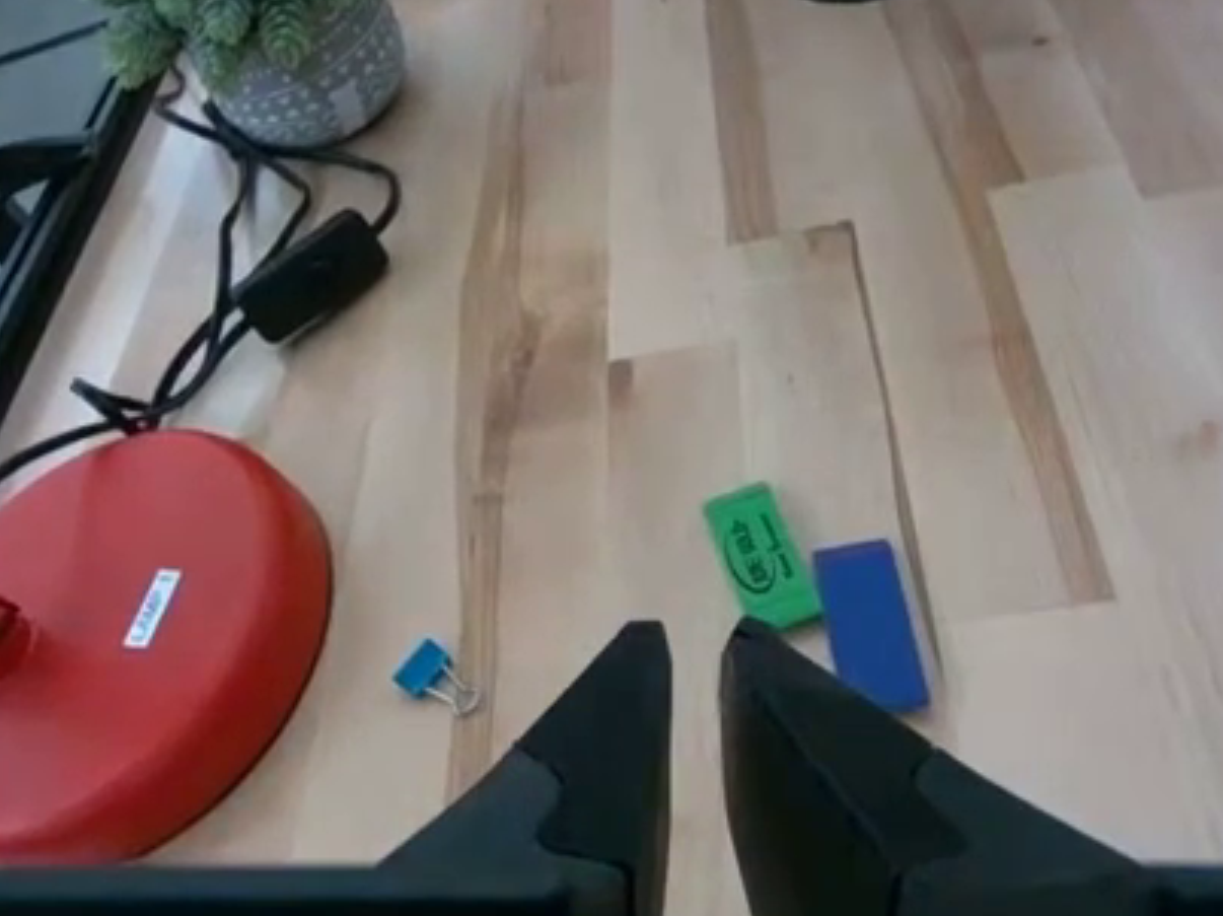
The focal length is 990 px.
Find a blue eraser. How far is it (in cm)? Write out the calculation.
Pixel: (868, 616)
Endpoints: (828, 638), (912, 620)
Span in pixels = √((912 - 828)² + (638 - 620)²) = 86 px
Physical span ≈ 2.1 cm
Depth = focal length · physical span / span in pixels = 990 · 2.1 / 86 = 24.2 cm
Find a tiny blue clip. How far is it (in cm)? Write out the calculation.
Pixel: (427, 667)
Endpoints: (411, 657), (467, 713)
Span in pixels = √((467 - 411)² + (713 - 657)²) = 79 px
Physical span ≈ 2.3 cm
Depth = focal length · physical span / span in pixels = 990 · 2.3 / 79 = 28.8 cm
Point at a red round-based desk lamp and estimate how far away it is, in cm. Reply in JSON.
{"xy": [117, 619], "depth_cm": 29.5}
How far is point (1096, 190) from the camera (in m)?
0.314
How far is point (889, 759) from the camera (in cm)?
7.2
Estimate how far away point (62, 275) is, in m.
0.460
